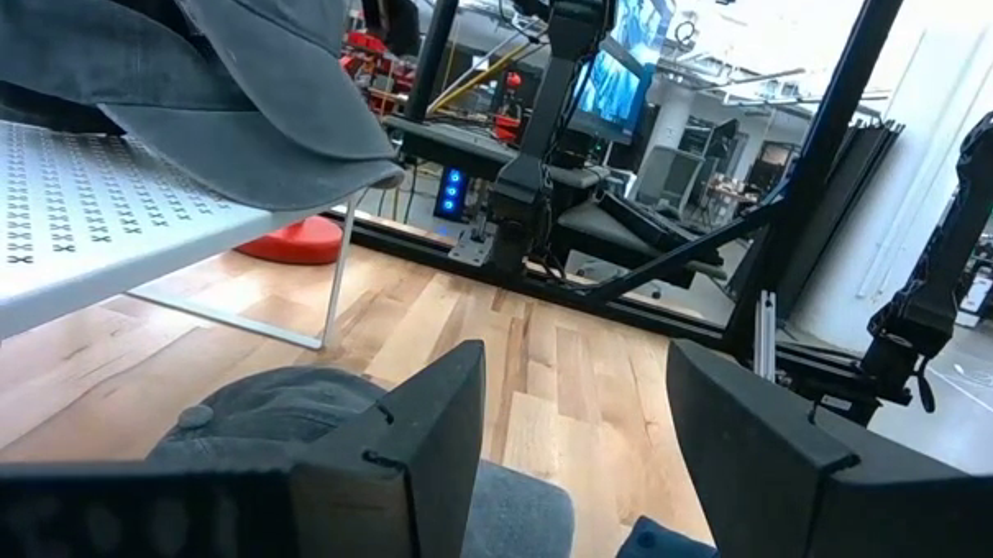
Q: How much should the claw move across and up or down to aim at the grey hat @ (92, 54) (centimetres)?
A: 24.4 cm to the left, 6.7 cm up.
Q: How far ahead along the tool axis is the grey hat @ (92, 54) from the TCP (centimetres)?
A: 20.6 cm.
